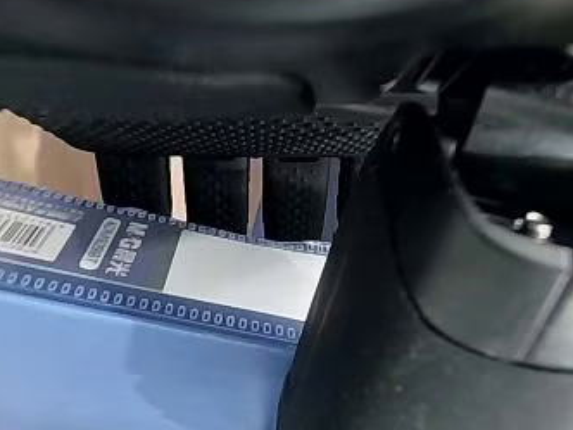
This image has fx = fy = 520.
Which is at less depth: point column 356, row 427 or point column 2, row 296?
[a] point column 356, row 427
[b] point column 2, row 296
a
Is point column 344, row 244 out past 10cm from the camera?
[a] No
[b] Yes
a
Could you estimate how far point column 42, row 118 is from the camera?
[a] 28.0cm
[b] 14.4cm
[c] 3.8cm
[d] 7.4cm
d
